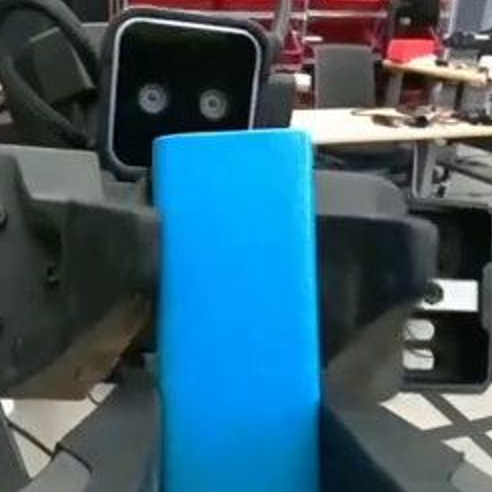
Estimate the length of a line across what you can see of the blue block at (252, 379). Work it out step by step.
True size ≈ 2.3 cm
Edge pixels: (156, 381), (318, 378)
Size in pixels = √((318 − 156)² + (381 − 378)²) = 162 px
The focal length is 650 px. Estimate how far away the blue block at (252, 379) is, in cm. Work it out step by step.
Depth = focal length × true size ÷ size in pixels = 650 × 2.3 ÷ 162 = 9.2 cm
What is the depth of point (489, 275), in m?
0.18
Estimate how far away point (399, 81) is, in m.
4.18
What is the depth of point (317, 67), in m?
3.81
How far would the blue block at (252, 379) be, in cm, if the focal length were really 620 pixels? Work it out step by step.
Depth = focal length × true size ÷ size in pixels = 620 × 2.3 ÷ 162 = 8.8 cm
